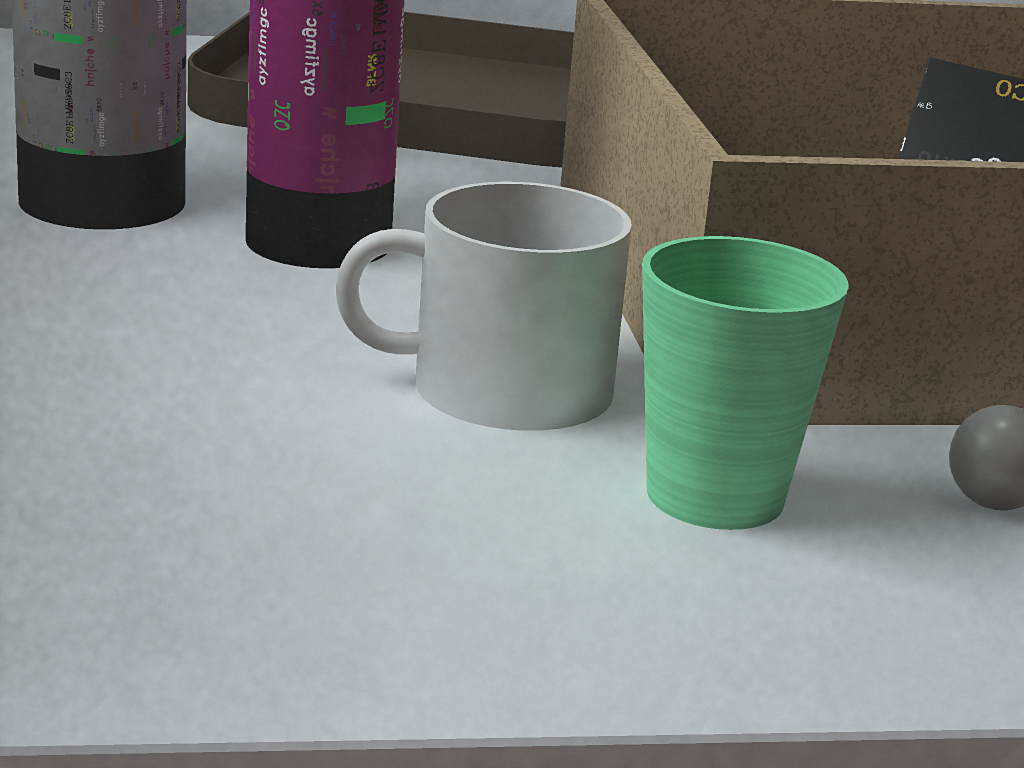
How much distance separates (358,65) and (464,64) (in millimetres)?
406

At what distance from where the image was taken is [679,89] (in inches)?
42.81

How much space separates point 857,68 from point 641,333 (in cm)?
27.5

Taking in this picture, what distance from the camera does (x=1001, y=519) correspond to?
2.576 ft

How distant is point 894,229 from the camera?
820 mm

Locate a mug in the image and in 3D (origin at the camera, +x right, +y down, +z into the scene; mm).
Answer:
[507, 303], at (-2, -33, 803)

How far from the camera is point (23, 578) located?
0.69 metres

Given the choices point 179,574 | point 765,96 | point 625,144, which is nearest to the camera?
point 179,574

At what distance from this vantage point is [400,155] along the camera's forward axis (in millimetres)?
1156

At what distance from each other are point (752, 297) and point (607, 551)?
12.5 centimetres

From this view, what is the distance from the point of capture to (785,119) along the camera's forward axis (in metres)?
1.10

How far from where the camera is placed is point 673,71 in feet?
3.55

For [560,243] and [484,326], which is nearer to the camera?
[484,326]

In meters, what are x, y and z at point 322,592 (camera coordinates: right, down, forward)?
(-0.068, 0.074, 0.694)

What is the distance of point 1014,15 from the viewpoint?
1100 mm

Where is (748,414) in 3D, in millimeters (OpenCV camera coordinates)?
(89, 11, 732)

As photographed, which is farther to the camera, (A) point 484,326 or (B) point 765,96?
(B) point 765,96

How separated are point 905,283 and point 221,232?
0.37 meters
